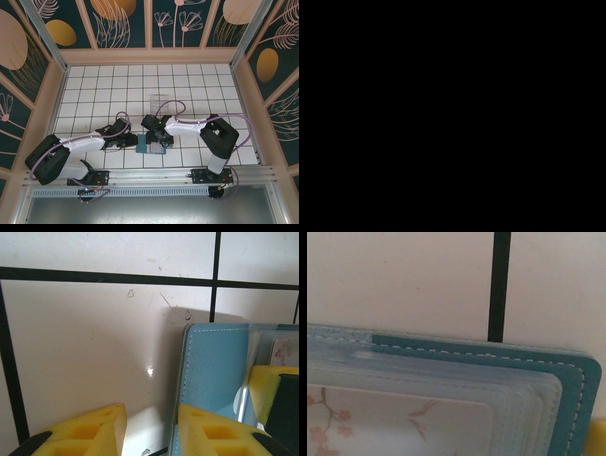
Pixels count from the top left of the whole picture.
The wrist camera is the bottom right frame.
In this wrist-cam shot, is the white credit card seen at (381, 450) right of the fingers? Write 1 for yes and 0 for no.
0
